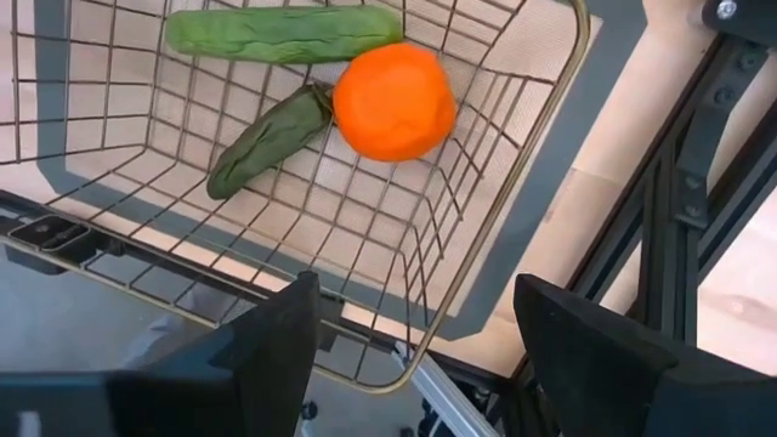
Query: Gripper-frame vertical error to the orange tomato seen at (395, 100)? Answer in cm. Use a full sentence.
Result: In the gripper's own frame, the vertical correction needed to align with the orange tomato seen at (395, 100) is 4.2 centimetres up.
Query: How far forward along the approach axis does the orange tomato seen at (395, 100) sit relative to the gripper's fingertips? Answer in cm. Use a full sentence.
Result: The fingertips would draw level with the orange tomato seen at (395, 100) after a forward move of 13.7 centimetres.
